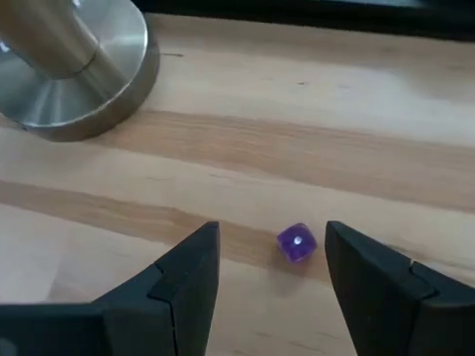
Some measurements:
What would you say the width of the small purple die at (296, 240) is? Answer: 1.5 cm.
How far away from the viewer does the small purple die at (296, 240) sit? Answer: 14.4 cm.
